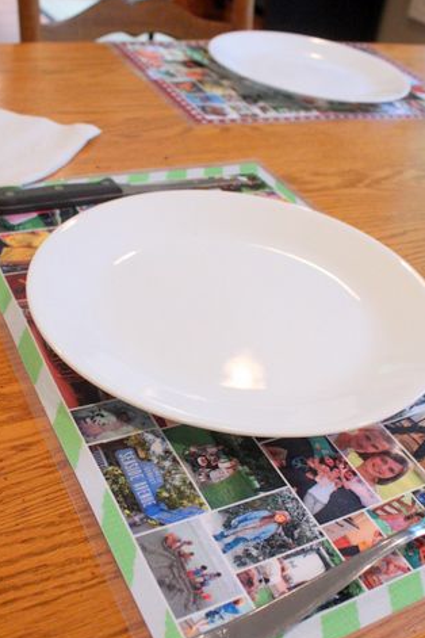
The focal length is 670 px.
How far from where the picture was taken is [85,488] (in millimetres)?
396

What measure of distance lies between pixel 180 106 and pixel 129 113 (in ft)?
0.26

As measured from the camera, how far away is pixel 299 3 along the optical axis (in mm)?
2562

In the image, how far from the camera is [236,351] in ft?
1.57

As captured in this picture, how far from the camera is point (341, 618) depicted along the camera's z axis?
13.7 inches

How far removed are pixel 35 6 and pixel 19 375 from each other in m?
0.87

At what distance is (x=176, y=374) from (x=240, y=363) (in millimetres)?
50

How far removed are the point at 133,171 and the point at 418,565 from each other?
20.1 inches

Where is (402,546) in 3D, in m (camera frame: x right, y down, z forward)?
(0.11, 0.13, 0.39)

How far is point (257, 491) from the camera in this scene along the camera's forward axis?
41 centimetres

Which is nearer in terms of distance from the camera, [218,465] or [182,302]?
[218,465]

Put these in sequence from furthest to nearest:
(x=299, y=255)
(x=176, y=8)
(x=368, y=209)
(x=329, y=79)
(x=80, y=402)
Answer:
1. (x=176, y=8)
2. (x=329, y=79)
3. (x=368, y=209)
4. (x=299, y=255)
5. (x=80, y=402)

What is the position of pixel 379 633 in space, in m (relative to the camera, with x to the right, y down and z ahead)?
(0.09, 0.17, 0.35)

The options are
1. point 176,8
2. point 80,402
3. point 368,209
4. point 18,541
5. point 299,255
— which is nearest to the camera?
point 18,541

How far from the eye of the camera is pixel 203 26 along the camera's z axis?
1.30 m

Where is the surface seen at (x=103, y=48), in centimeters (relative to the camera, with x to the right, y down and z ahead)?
(-17, -42, 105)

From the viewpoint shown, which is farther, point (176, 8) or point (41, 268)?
point (176, 8)

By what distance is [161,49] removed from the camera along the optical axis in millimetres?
1071

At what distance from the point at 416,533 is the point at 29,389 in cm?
27

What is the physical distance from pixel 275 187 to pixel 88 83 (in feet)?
1.14

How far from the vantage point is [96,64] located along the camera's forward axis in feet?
3.26

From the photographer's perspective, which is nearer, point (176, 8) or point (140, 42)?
point (140, 42)

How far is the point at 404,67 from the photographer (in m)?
1.22
